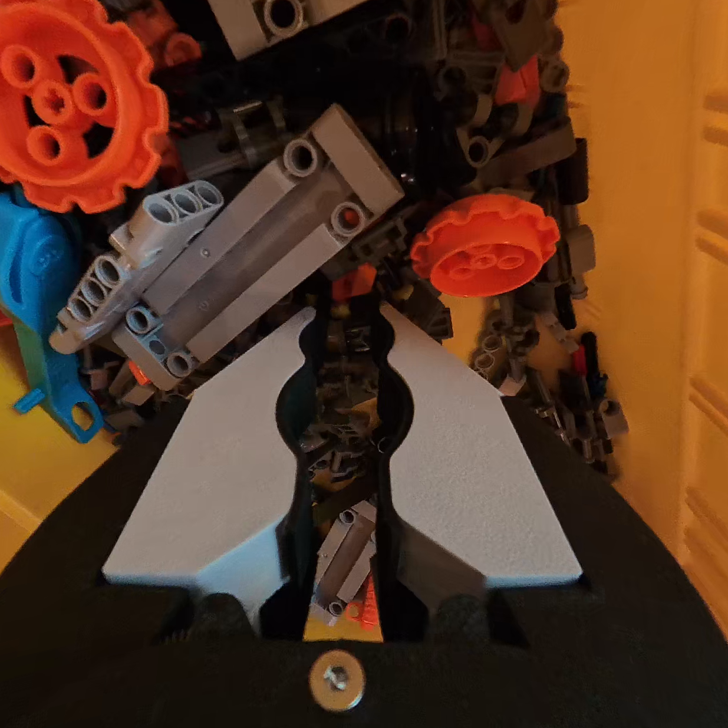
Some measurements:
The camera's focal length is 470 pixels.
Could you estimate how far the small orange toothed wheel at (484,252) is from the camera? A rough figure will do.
13 cm
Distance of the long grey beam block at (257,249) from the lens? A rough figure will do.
11 cm
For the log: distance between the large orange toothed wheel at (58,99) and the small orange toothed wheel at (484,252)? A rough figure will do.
10 cm
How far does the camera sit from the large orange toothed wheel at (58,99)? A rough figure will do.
9 cm
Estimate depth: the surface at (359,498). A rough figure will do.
20 cm
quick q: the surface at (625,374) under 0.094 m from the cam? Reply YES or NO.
NO
